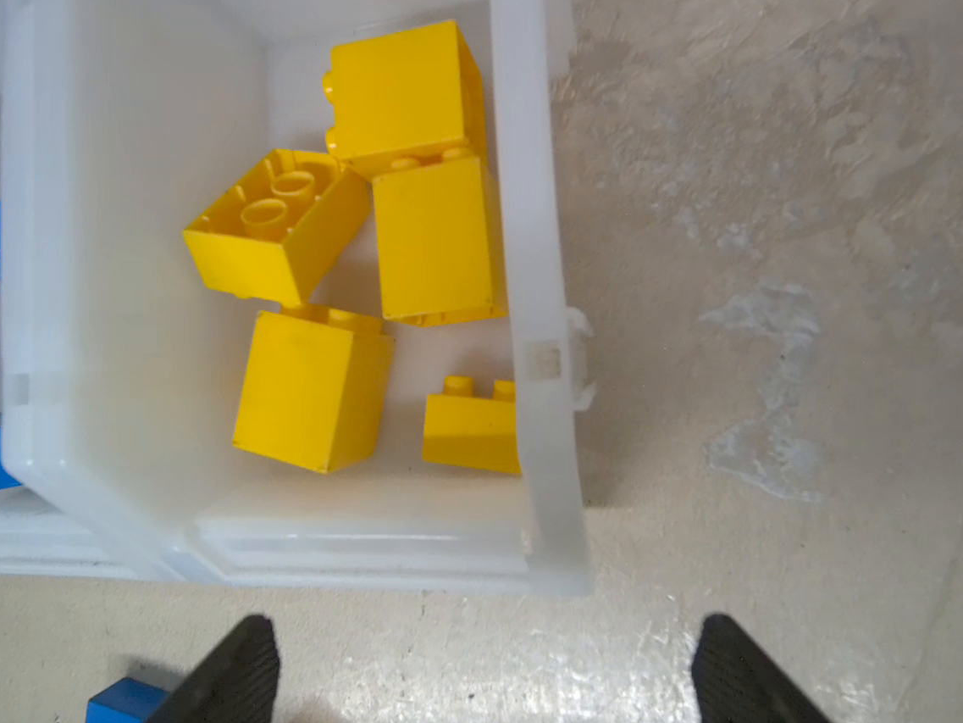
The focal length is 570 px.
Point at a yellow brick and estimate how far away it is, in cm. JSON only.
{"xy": [402, 80], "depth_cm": 16.1}
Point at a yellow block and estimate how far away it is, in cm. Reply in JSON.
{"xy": [272, 233], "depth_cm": 16.2}
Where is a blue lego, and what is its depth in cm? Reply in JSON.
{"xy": [131, 699], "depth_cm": 20.4}
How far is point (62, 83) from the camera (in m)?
0.135
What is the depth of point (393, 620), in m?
0.191
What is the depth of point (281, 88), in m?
0.204
